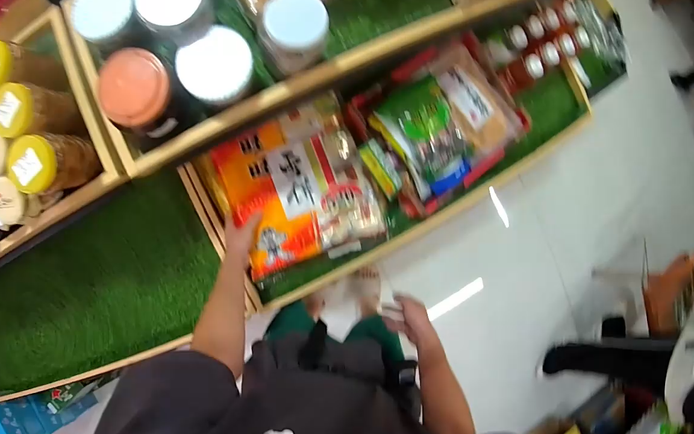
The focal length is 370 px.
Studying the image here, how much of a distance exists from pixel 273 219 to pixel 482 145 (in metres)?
0.52

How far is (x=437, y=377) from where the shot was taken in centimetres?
53.9

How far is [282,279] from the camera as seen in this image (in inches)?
35.22

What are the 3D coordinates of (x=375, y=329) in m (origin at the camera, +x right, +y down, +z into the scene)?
(0.079, 0.283, 0.905)

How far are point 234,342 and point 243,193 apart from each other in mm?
377

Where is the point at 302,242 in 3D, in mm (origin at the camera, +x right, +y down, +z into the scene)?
(-96, 55, 811)

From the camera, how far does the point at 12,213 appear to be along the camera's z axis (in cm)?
32.4

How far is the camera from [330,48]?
0.52 m

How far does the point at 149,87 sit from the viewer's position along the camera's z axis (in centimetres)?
36.9

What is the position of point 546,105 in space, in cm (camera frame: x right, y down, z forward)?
(64.2, -32.3, 100.5)

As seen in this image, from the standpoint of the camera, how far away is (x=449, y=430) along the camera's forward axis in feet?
1.47

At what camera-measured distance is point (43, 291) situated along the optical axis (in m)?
0.79

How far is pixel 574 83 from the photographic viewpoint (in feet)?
3.34

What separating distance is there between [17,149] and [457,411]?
2.234ft

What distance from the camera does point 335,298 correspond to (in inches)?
60.85

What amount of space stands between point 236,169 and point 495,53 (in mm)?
729

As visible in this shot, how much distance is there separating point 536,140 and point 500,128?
0.28 metres
